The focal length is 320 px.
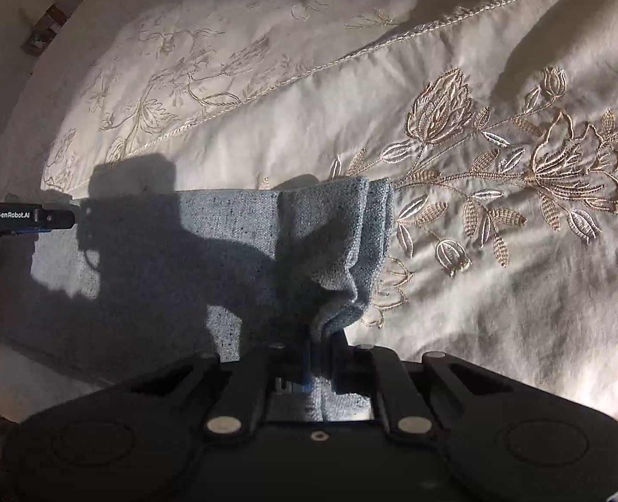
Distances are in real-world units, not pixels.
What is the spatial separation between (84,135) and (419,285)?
467mm

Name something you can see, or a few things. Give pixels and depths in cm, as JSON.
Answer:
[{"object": "bedspread", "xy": [508, 272], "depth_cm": 13.8}]

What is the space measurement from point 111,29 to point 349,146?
70.0cm

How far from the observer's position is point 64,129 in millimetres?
403

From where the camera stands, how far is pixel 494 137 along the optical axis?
0.149 meters

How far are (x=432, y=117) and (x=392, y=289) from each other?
0.105 metres

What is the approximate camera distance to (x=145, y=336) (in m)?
0.221

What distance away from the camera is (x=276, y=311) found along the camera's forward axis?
18.1 cm

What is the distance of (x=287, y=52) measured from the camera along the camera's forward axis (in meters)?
0.262

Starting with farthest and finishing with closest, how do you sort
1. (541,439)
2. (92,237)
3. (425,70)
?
(92,237) → (425,70) → (541,439)

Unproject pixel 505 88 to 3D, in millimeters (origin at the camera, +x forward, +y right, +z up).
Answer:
(148, 114, 96)

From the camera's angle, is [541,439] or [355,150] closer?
[541,439]

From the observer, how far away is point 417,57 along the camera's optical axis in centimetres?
18.0

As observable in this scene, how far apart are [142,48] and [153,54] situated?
2.11 inches

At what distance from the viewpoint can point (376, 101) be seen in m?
0.194

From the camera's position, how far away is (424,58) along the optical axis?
0.177 m

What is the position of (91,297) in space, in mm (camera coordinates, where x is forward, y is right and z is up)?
(258, -209, -44)

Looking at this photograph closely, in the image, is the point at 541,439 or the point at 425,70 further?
the point at 425,70
